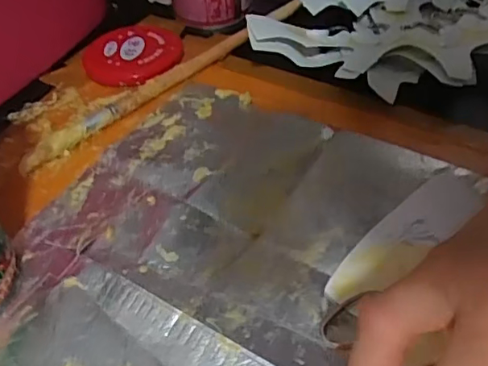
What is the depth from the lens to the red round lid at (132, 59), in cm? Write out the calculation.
Edges: (85, 71), (181, 39)
True span across the line of sight: about 7.0 cm
Apparent span = sqrt((181 - 85)^2 + (71 - 39)^2) = 101 px
Focal length: about 540 px
Depth = focal length * true span / apparent span = 540 * 7.0 / 101 = 37.4 cm
